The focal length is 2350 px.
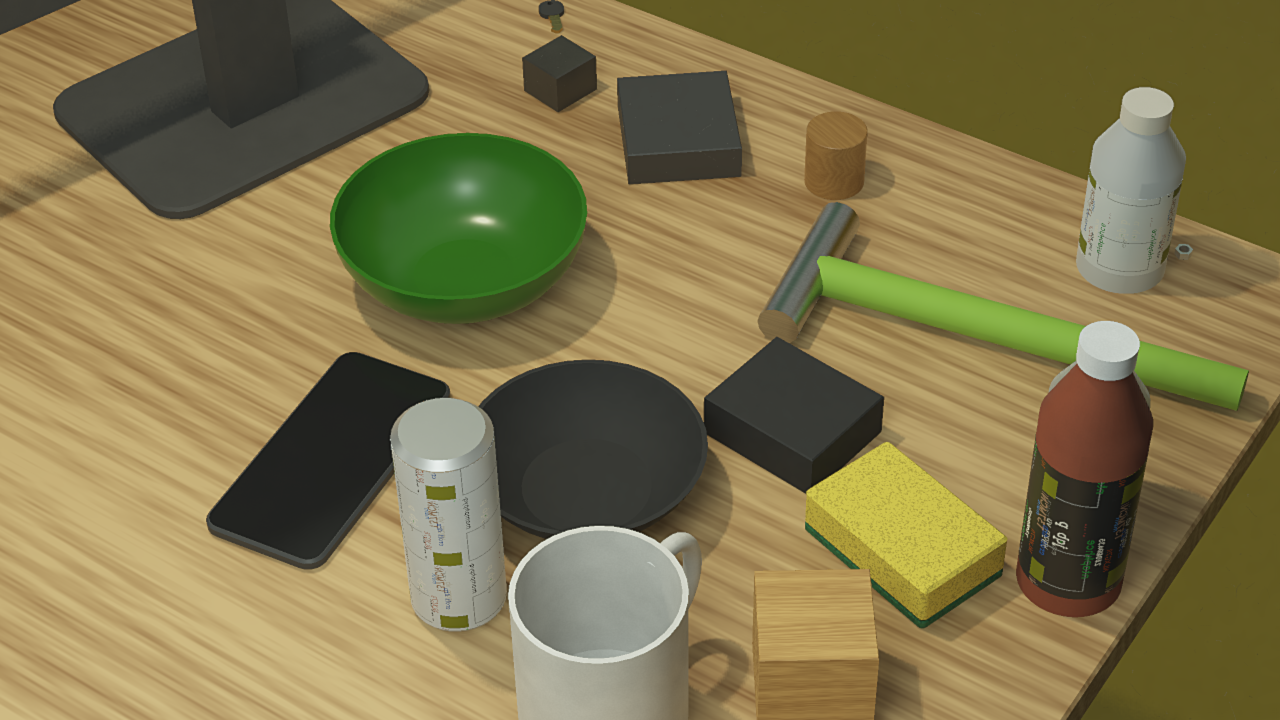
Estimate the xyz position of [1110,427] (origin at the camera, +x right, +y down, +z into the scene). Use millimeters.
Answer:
(238, 34, 1190)

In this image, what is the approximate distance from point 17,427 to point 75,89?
318 mm

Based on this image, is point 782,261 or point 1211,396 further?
point 782,261

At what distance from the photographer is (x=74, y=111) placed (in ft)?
5.26

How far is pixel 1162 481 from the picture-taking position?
1354 mm

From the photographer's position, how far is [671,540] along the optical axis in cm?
121.0

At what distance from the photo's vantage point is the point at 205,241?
1.52 metres

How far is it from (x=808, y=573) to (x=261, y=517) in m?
0.32

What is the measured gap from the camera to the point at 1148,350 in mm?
1396

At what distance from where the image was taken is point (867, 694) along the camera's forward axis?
3.956 ft

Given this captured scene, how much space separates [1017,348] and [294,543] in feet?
1.48

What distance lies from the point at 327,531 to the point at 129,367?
19.8 cm

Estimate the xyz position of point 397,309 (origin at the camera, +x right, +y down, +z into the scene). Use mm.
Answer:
(-147, -31, 1422)

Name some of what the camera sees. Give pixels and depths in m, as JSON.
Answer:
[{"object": "bowl", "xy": [459, 226], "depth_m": 1.517}, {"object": "box", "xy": [793, 415], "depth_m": 1.353}]

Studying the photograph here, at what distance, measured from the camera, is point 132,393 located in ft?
4.65

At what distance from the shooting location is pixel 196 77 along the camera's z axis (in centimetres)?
162.9

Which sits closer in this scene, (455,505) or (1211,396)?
(455,505)

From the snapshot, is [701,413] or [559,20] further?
[559,20]
